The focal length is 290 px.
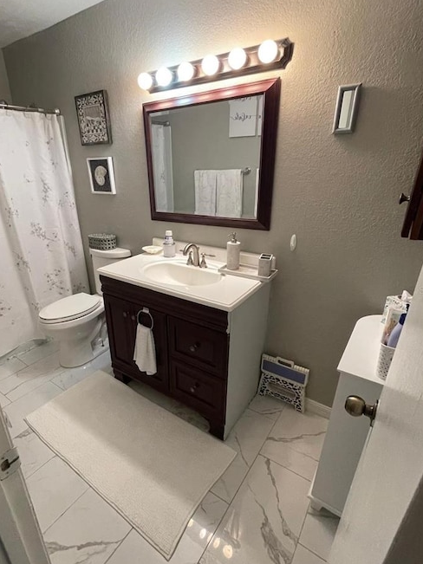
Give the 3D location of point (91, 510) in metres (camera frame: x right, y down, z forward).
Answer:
(-0.53, 1.00, 1.20)

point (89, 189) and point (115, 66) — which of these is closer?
point (115, 66)

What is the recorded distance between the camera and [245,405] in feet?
5.82

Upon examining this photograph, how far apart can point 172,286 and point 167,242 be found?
50 cm

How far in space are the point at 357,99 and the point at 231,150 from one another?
23.1 inches

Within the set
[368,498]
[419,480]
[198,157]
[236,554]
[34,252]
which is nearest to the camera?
[419,480]

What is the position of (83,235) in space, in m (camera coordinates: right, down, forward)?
(-1.14, -0.41, 2.46)

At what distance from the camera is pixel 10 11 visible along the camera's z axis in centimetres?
171

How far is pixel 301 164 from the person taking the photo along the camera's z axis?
1452 millimetres

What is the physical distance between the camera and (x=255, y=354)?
1.73 m

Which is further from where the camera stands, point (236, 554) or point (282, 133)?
point (282, 133)

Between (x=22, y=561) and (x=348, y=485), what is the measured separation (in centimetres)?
112

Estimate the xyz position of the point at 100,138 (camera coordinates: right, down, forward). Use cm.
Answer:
(-78, -100, 198)

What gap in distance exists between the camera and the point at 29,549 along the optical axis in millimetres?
550

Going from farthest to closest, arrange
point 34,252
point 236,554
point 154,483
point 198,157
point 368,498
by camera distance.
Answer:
1. point 34,252
2. point 198,157
3. point 154,483
4. point 236,554
5. point 368,498

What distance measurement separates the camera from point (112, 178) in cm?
205

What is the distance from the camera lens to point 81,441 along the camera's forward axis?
4.90ft

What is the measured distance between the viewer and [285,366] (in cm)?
178

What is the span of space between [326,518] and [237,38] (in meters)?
2.20

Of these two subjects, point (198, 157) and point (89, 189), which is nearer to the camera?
point (198, 157)

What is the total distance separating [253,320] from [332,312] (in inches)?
16.4

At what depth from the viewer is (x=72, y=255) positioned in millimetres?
2449

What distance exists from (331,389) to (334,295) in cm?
58
